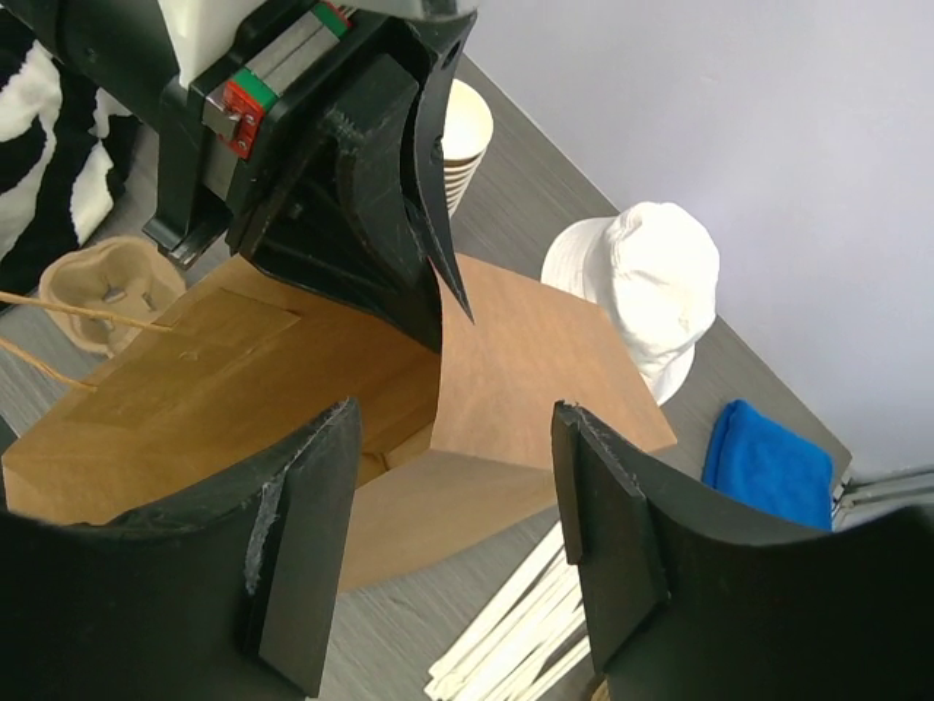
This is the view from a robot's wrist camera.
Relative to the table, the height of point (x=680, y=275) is 12.5 cm.
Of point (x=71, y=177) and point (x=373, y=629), point (x=71, y=177) is higher.
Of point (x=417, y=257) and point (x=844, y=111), point (x=417, y=257) is higher.
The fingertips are 41.6 cm off the table.
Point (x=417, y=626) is 0.0 cm above the table.
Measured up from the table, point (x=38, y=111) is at 10.0 cm.
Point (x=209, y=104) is 46.6 cm above the table.
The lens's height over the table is 55.4 cm.
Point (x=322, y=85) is 46.9 cm above the table.
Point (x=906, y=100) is 31.6 cm above the table.
